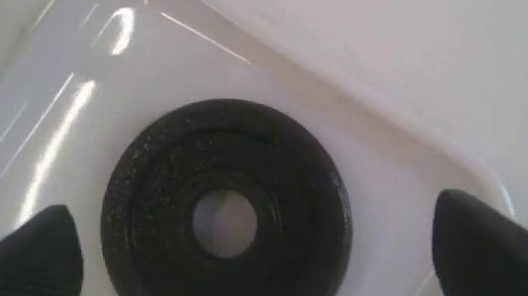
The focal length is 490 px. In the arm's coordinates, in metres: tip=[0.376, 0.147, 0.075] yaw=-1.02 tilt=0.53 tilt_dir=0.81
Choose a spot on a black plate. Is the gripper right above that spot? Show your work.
Black plate: pixel (296, 250)
Going straight down, the gripper lands at: (265, 241)
Offset right in the picture ≈ 0.011 m
Offset up in the picture ≈ -0.002 m
Picture right, in the arm's axes = (cos(yaw), sin(yaw)) = (cos(-1.02), sin(-1.02)) = (0.523, -0.852)
Picture up, in the arm's axes = (-sin(yaw), cos(yaw)) = (0.852, 0.523)
Move = offset right * picture right + offset up * picture up = 0.011 * (0.523, -0.852) + (-0.002) * (0.852, 0.523) = (0.004, -0.010) m
New position = tip + move = (0.376, 0.147) + (0.004, -0.010) = (0.380, 0.137) m
Length of the move = sqrt(0.004^2 + (-0.010)^2) = 0.011 m
Lined up (within 0.02 m)? 0.011 < 0.02, so yes
